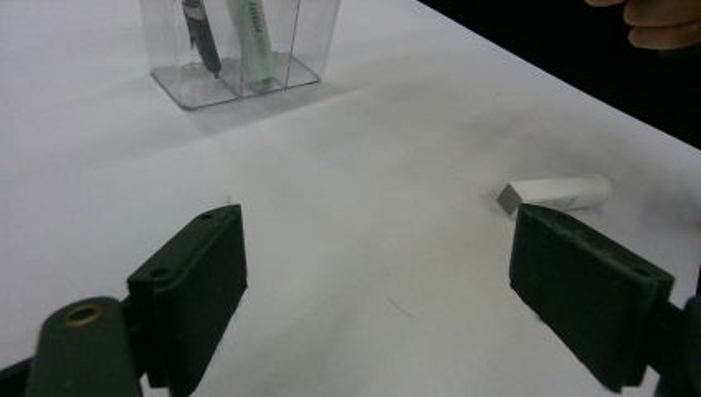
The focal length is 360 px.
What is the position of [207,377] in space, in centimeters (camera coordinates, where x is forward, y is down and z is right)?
(13.5, 6.8, -5.4)

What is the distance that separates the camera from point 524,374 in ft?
0.558

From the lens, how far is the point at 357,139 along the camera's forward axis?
271mm

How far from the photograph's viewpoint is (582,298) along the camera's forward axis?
0.075m

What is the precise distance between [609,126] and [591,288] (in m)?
0.445

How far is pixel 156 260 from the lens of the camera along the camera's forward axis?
67 mm

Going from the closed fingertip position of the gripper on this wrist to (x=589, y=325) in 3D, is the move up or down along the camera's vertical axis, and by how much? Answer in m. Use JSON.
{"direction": "down", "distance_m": 0.019}

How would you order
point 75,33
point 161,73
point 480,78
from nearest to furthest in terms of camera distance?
point 161,73 < point 75,33 < point 480,78

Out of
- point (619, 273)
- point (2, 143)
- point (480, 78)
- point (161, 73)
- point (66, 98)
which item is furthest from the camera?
point (480, 78)

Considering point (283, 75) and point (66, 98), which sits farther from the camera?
point (283, 75)

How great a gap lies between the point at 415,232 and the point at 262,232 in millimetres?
91

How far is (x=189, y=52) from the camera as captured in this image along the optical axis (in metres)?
0.216

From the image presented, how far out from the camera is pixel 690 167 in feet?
1.287

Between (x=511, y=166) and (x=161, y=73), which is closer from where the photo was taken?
(x=161, y=73)

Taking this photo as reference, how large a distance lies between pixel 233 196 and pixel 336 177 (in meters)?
0.066

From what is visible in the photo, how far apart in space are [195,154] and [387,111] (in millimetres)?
166

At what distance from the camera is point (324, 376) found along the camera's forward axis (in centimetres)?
14.7

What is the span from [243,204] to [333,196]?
0.177 feet

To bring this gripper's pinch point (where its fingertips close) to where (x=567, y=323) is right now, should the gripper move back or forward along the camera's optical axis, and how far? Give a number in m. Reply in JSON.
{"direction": "back", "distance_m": 0.034}

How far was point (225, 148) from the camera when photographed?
0.228 m

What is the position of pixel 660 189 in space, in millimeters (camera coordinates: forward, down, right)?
(340, -9, 296)

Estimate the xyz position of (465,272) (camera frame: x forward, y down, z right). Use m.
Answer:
(0.206, 0.042, 0.066)

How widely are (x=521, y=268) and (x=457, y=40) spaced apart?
486 millimetres

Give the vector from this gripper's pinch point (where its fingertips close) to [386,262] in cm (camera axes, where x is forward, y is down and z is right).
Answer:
(8.3, 2.7, 1.0)

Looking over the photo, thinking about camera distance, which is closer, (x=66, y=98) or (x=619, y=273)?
(x=619, y=273)

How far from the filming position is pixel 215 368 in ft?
0.454

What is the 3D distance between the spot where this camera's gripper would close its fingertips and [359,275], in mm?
80
